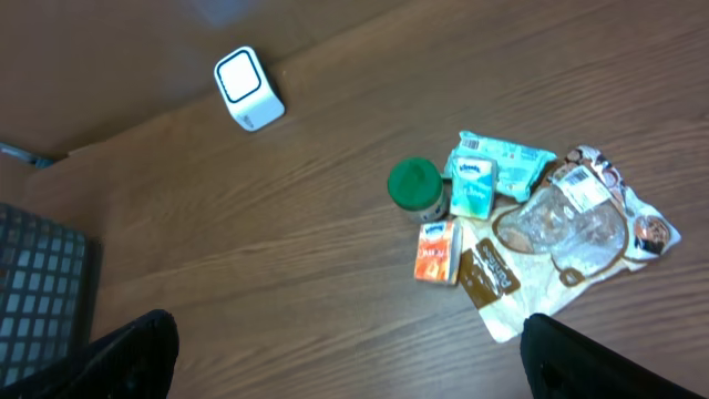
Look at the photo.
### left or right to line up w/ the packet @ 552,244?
right

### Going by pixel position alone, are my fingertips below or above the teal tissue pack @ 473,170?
below

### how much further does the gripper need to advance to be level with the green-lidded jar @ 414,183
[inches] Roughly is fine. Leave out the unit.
13

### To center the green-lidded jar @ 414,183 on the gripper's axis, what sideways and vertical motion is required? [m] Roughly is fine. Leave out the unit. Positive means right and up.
(0.08, -0.09)

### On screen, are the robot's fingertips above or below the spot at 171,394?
above

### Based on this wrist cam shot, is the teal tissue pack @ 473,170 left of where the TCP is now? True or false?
false

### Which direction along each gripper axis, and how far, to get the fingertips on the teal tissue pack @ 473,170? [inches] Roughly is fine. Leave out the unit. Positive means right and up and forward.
(6, -3, 14)

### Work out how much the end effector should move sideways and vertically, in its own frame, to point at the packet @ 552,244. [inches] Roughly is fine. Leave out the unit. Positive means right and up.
(9, -6)

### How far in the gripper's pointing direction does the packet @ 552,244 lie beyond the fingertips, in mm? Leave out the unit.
286

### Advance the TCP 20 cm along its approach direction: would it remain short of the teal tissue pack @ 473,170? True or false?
true

